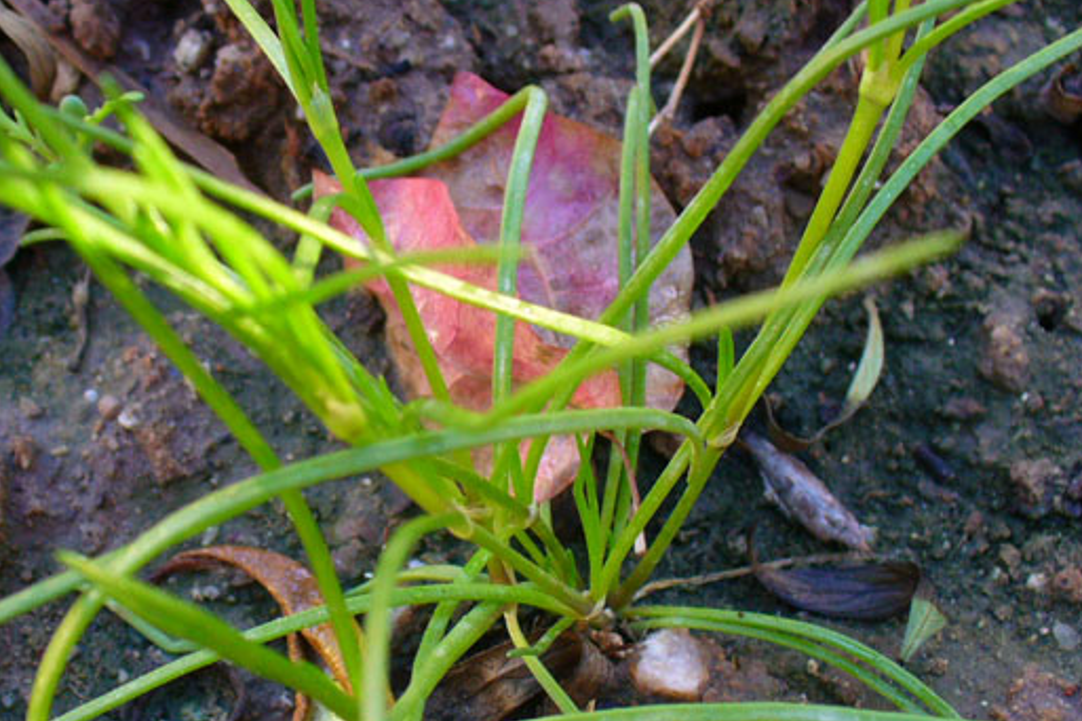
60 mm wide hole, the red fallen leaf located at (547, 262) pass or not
Yes
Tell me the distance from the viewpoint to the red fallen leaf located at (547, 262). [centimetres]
16.9
